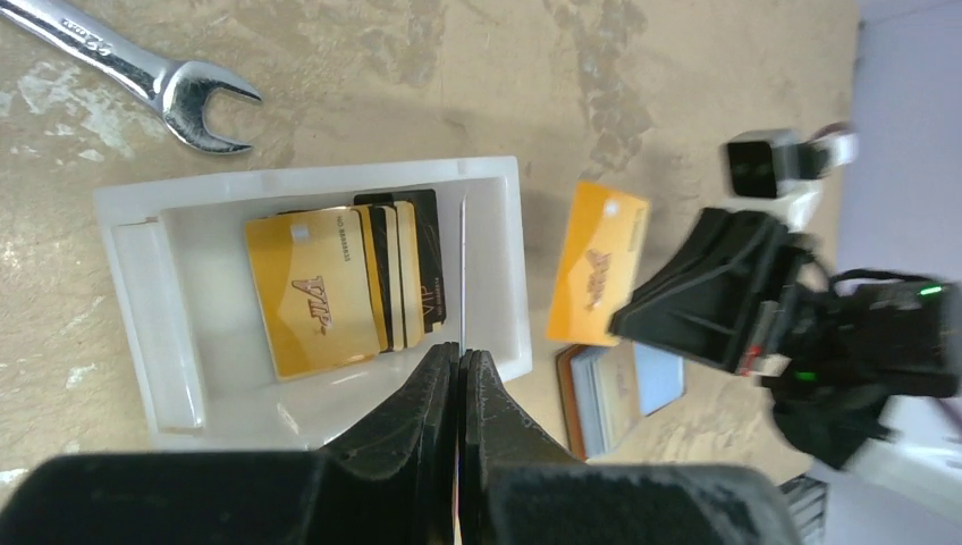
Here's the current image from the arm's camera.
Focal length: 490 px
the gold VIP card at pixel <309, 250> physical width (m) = 0.059
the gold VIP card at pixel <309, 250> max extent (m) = 0.087
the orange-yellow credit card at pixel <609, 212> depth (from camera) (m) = 0.267
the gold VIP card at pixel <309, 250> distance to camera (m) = 0.259
